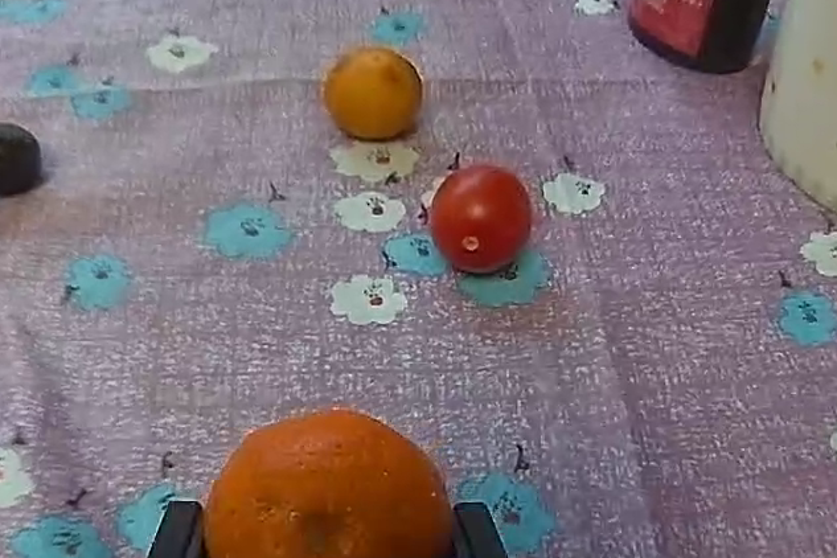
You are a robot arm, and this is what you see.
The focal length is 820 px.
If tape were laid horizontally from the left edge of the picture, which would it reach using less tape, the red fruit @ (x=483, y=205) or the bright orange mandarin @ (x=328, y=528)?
The bright orange mandarin.
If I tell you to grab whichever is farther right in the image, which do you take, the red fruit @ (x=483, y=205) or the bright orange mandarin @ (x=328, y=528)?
The red fruit.
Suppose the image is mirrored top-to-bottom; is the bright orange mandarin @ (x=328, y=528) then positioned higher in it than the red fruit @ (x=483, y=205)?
Yes.
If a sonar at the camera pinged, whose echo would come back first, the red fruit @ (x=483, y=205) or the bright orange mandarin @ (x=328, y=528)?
The bright orange mandarin.
